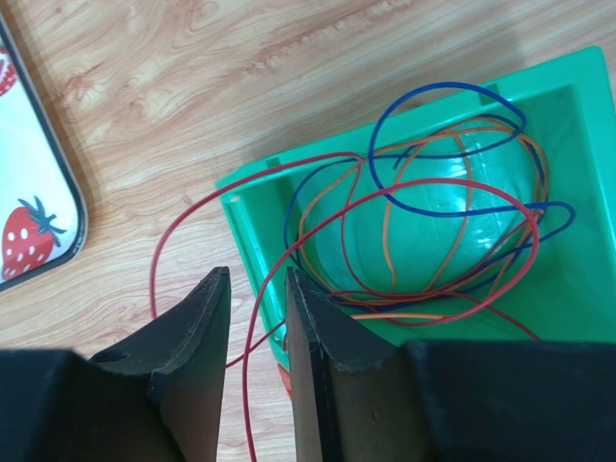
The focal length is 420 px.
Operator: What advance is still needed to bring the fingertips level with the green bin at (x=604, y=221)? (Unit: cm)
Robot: Roughly 1.5 cm.
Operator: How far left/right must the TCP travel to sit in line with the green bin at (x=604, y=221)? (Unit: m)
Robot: Right: 0.126 m.
